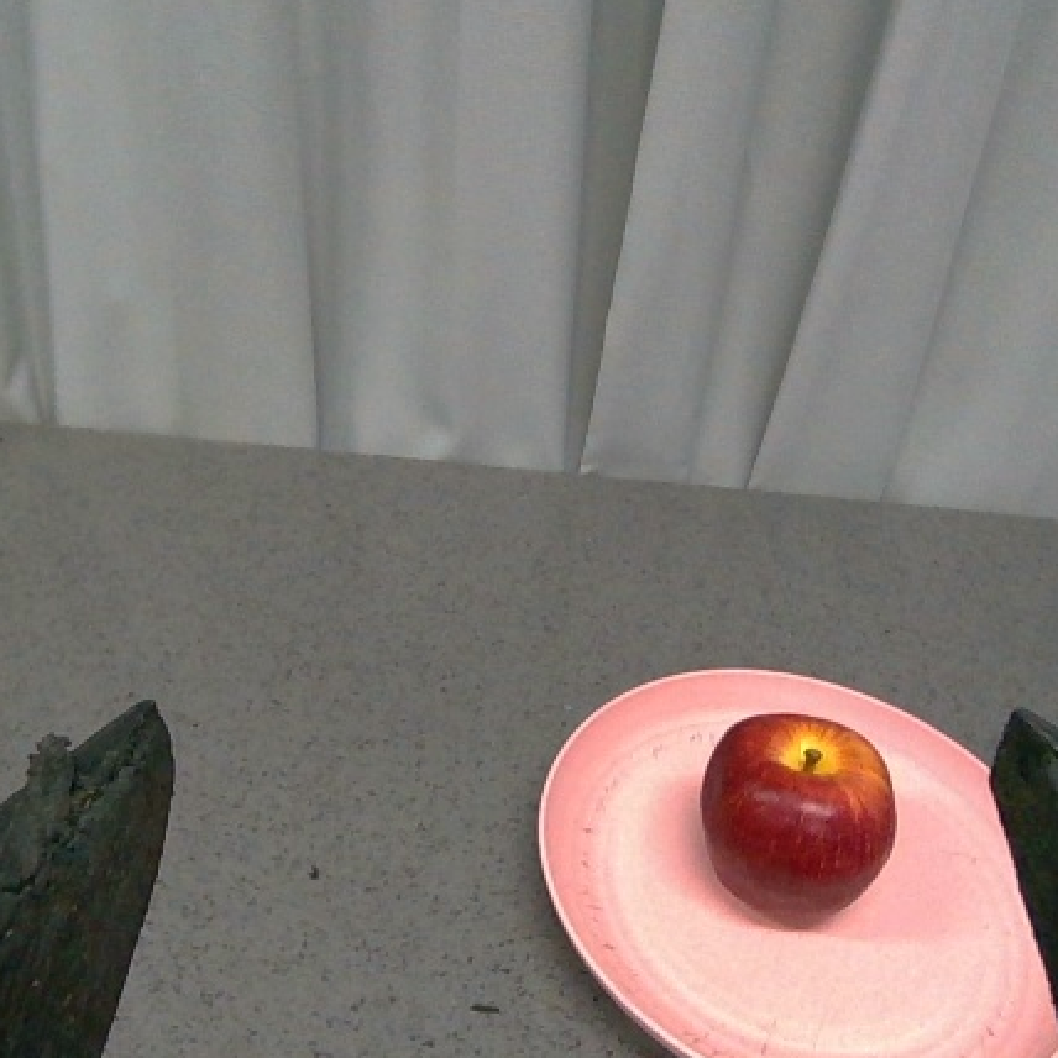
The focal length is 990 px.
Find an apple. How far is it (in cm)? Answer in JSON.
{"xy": [799, 812], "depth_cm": 37.8}
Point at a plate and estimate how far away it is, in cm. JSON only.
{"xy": [856, 1017], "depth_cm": 37.7}
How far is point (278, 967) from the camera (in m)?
0.386
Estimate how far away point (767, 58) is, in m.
0.587
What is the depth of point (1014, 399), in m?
0.686
